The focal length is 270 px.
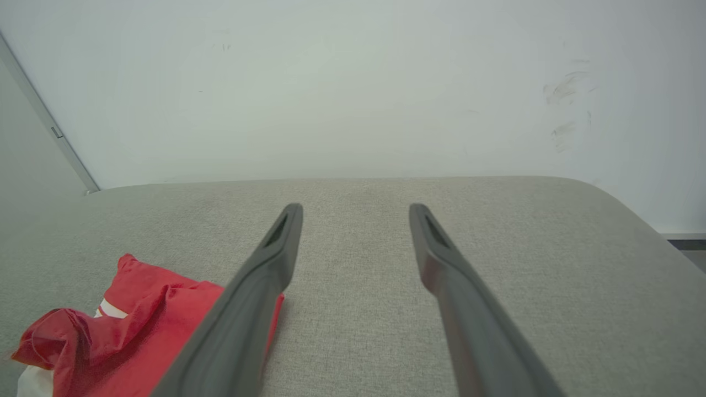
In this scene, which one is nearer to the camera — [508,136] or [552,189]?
[552,189]

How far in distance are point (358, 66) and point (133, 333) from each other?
58.4cm

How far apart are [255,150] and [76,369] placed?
1.978ft

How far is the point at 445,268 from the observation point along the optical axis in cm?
7.5

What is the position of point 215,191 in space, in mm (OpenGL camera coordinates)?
(-270, 5, -533)

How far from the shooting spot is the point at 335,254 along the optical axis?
1.095 ft

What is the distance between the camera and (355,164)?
0.714 m

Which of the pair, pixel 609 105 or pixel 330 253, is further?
pixel 609 105

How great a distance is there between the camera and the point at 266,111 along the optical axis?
677 mm

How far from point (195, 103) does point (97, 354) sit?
643mm

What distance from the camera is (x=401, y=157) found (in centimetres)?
68.8

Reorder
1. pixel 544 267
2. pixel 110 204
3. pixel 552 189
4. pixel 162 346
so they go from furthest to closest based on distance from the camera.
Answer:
pixel 110 204, pixel 552 189, pixel 544 267, pixel 162 346

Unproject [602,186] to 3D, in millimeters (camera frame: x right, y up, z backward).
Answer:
(624, 19, -644)

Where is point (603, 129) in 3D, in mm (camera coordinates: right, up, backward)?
(563, 144, -578)

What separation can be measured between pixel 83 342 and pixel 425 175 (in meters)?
0.670

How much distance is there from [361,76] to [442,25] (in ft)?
0.617

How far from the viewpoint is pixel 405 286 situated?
285 mm

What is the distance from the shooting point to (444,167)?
2.251 feet

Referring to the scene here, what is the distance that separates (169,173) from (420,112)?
2.553 ft

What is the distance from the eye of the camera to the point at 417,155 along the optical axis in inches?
26.73

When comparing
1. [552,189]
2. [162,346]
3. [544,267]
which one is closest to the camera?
[162,346]

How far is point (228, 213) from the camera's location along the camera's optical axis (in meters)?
0.441

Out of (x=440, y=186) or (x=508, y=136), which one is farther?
(x=508, y=136)
